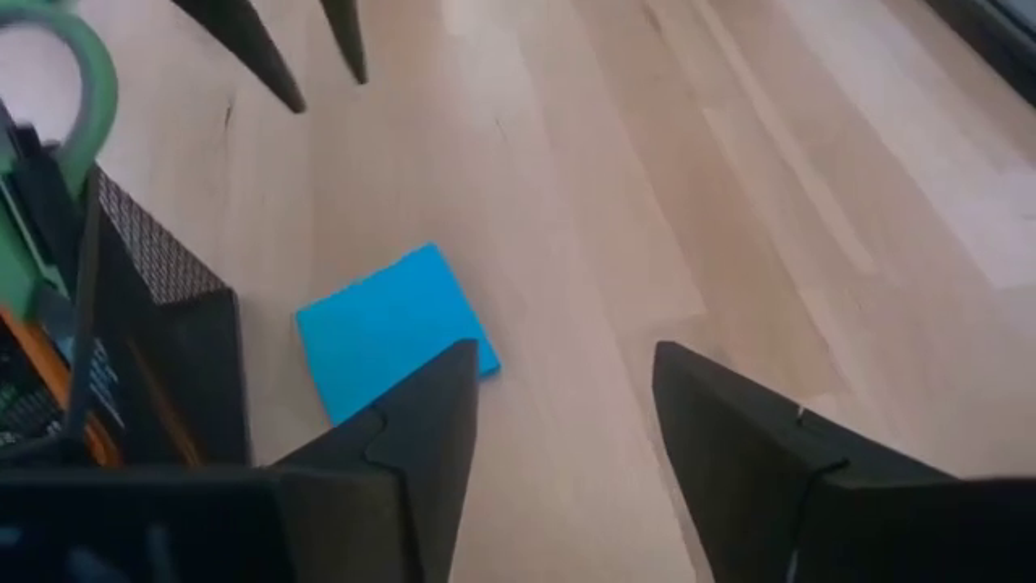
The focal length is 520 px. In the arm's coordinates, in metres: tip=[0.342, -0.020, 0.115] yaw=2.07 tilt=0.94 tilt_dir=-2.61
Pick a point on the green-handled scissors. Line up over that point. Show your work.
Green-handled scissors: at (26, 272)
Where the gripper would land: (557, 504)
Gap right in the image ≈ -0.169 m
Gap up in the image ≈ 0.049 m
Image right, in the arm's axes = (cos(yaw), sin(yaw)) = (cos(2.07), sin(2.07)) = (-0.479, 0.878)
Image up, in the arm's axes = (-sin(yaw), cos(yaw)) = (-0.878, -0.479)
Move = gap right × image right + gap up × image up = -0.169 × (-0.479, 0.878) + 0.049 × (-0.878, -0.479) = (0.038, -0.172) m
Target = tip + move = (0.342, -0.020) + (0.038, -0.172) = (0.380, -0.192) m
Distance to move = √(0.038² + (-0.172)²) = 0.176 m
Lined up already (within 0.02 m)? 0.176 ≥ 0.02, so no
